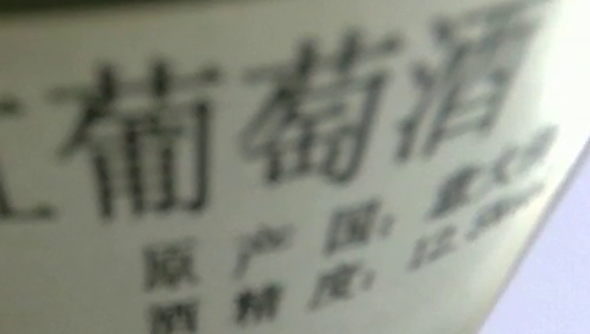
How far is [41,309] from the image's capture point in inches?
1.93

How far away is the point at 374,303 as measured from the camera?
0.059 metres

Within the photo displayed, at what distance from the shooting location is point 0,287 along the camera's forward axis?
0.153ft

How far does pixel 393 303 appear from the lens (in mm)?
61
